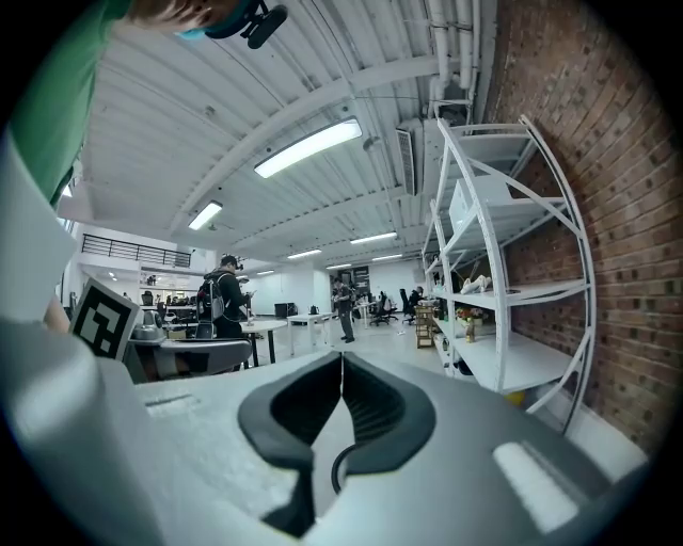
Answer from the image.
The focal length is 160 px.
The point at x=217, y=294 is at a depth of 53 inches.
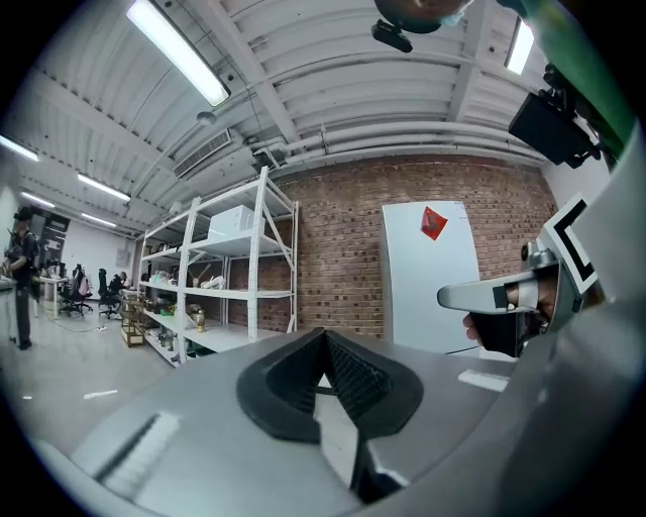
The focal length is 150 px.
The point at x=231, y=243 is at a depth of 46 inches.
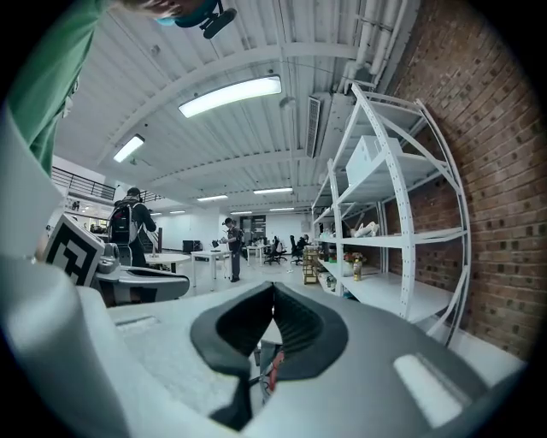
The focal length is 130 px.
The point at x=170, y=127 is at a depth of 62 inches.
